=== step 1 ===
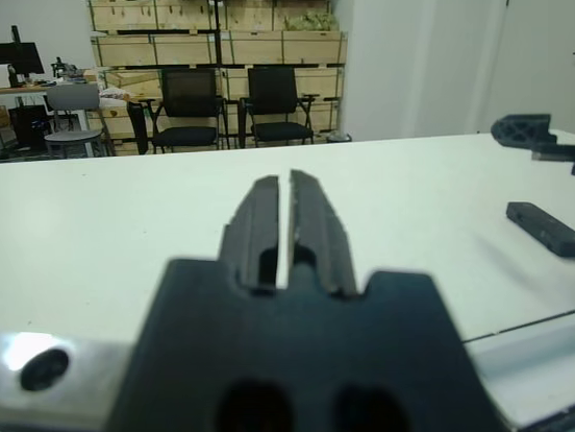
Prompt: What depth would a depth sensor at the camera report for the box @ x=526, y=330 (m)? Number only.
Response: 0.18

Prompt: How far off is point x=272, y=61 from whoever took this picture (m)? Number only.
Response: 2.52

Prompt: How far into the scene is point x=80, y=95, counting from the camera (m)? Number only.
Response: 2.35

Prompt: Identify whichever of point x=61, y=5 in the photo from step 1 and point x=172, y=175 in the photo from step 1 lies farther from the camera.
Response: point x=61, y=5 in the photo from step 1

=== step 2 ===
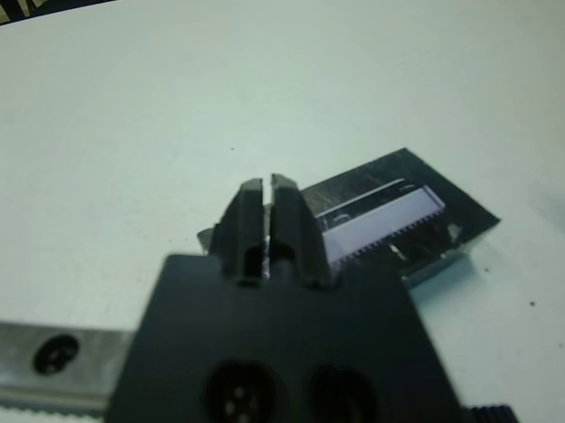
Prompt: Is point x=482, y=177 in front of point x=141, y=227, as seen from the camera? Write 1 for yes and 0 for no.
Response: 0

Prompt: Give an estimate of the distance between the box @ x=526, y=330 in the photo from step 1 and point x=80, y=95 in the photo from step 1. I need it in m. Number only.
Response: 2.98

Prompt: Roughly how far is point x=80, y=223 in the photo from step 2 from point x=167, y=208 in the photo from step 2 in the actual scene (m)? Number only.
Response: 0.04

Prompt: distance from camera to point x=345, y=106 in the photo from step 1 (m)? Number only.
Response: 2.62

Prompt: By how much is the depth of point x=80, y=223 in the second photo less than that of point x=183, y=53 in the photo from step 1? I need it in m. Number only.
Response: 2.40

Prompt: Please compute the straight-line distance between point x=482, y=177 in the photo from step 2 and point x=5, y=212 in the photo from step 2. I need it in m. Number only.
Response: 0.25

